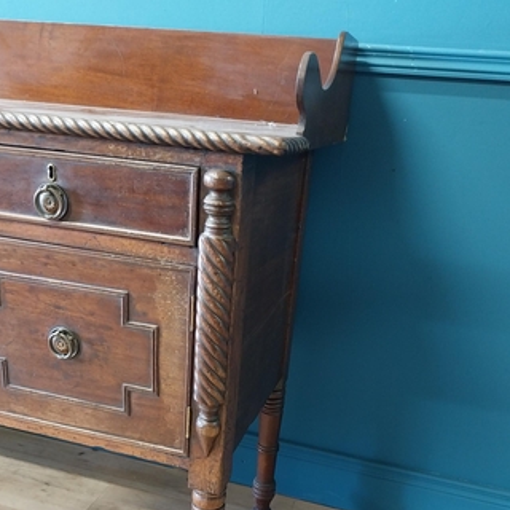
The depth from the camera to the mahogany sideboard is 1.78 m.
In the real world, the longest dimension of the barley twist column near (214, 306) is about 0.50 m.
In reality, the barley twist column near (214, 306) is 0.06 m wide.
